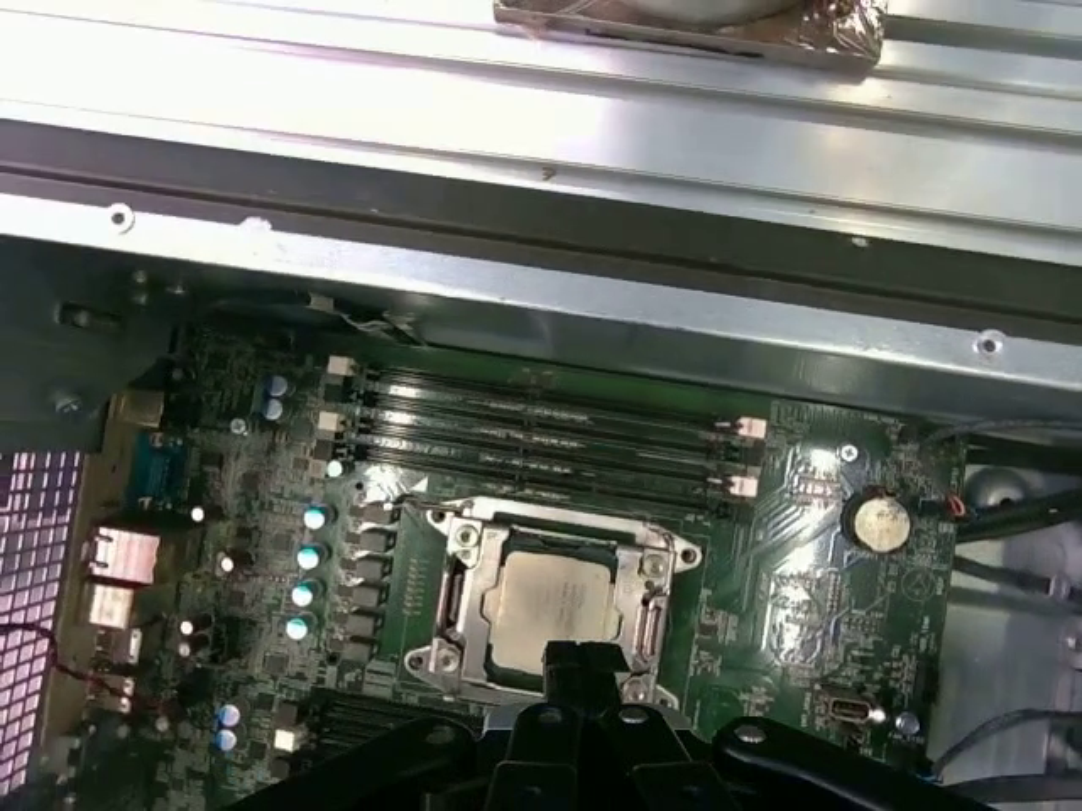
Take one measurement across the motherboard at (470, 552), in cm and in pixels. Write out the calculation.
True size ≈ 29.5 cm
Opposite edges: (146, 571), (953, 524)
Size in the image = sqrt((953 - 146)^2 + (571 - 524)^2) = 808 px
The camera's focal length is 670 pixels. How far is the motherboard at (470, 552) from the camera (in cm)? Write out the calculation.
Distance = focal length * true size / size in the image = 670 * 29.5 / 808 = 24.5 cm
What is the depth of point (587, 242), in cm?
10.5
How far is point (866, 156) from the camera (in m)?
0.277
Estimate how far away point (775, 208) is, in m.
0.282
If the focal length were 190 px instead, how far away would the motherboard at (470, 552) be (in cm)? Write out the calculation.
Distance = focal length * true size / size in the image = 190 * 29.5 / 808 = 6.9 cm
